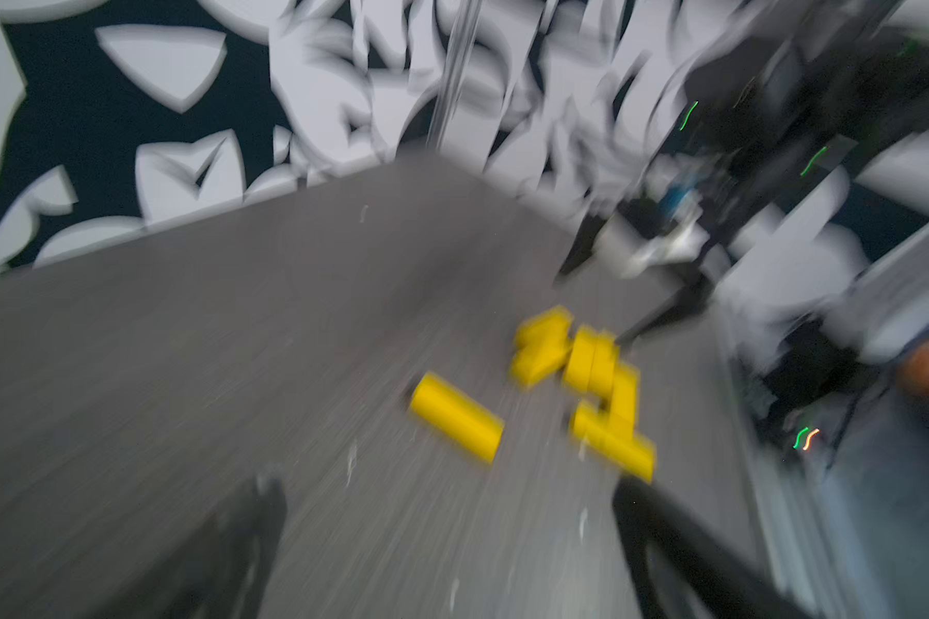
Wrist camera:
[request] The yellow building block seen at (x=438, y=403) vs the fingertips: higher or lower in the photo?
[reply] higher
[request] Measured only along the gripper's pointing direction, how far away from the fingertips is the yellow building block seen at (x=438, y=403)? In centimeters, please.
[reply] ~18.5 cm
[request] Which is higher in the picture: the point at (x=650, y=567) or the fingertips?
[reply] the fingertips
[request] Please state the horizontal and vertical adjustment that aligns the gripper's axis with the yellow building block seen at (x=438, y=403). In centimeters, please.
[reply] 0.2 cm left, 13.9 cm down
